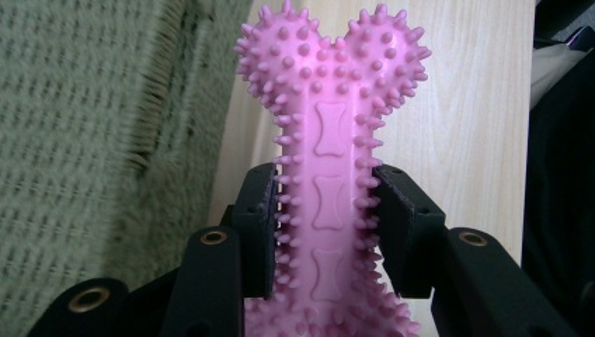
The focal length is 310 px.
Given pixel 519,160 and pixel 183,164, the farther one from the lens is pixel 519,160.
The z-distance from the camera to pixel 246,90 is 24.0 cm.
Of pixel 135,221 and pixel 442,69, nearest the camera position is pixel 135,221.
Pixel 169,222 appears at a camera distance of 16.2 cm.
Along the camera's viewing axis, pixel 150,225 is 14.1 cm out.
